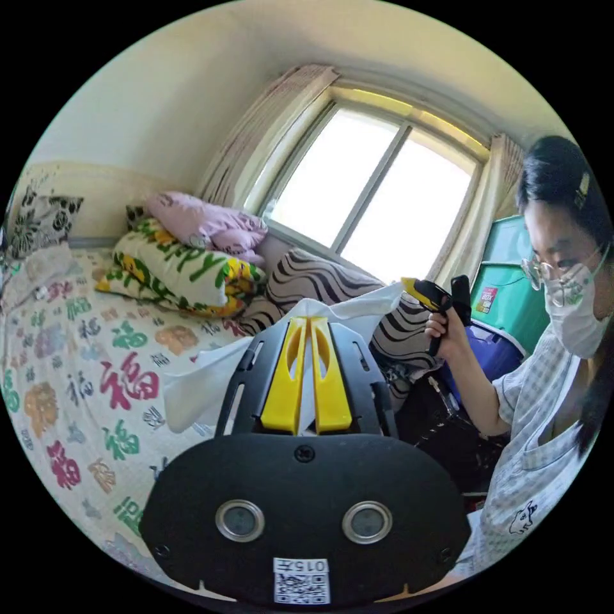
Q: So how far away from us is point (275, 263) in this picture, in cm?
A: ~105.8 cm.
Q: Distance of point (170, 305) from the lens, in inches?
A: ~27.4 in.
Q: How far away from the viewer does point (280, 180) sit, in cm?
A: ~117.3 cm.
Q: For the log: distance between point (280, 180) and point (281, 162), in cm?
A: ~15.6 cm.
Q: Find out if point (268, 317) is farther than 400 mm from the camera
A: Yes.
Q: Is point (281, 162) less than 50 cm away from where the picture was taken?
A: No.
